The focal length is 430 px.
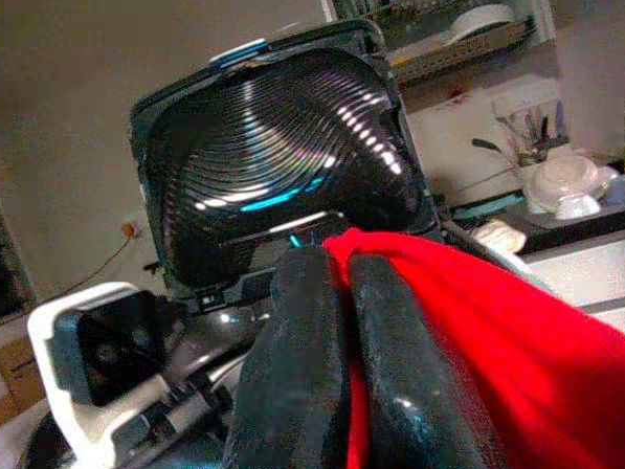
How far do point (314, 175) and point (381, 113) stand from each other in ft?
0.449

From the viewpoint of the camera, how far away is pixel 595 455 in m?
0.077

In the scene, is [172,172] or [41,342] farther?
[172,172]

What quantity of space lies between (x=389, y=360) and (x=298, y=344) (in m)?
0.014

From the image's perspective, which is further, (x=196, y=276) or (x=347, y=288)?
(x=196, y=276)

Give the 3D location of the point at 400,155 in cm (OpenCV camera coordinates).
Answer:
(13.5, -12.2, 65.5)

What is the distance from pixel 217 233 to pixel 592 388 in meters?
0.644

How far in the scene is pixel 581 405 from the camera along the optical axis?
79 millimetres

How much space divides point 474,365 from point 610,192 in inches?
53.37

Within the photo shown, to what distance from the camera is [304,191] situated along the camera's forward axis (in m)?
0.661

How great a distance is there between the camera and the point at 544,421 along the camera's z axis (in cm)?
8.0

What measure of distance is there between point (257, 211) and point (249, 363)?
0.617m

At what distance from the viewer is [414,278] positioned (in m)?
0.092

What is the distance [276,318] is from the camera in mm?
69

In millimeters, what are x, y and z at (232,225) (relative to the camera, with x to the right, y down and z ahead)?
(-128, -14, 683)

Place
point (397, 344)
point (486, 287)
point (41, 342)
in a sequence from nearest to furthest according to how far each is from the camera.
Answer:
1. point (397, 344)
2. point (486, 287)
3. point (41, 342)

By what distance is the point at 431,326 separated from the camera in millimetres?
70

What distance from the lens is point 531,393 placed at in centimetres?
8.2

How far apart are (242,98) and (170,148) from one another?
5.80 inches

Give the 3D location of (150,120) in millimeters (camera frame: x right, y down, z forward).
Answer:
(-259, -182, 669)

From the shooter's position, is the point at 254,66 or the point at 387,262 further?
the point at 254,66

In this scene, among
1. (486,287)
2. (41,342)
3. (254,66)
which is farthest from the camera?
(254,66)

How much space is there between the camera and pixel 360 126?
65.6 centimetres
